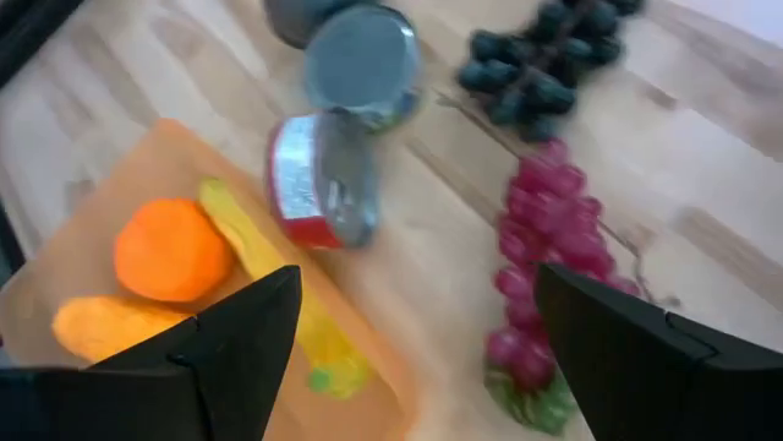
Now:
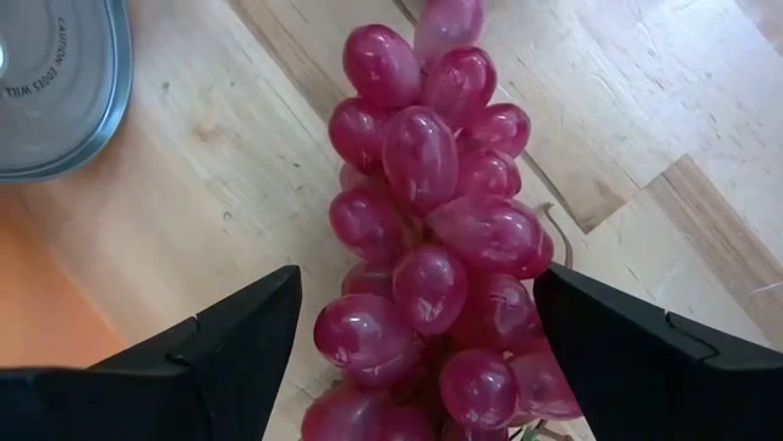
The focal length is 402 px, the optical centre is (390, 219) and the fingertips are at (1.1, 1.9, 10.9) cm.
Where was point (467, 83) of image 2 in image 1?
[568, 184]
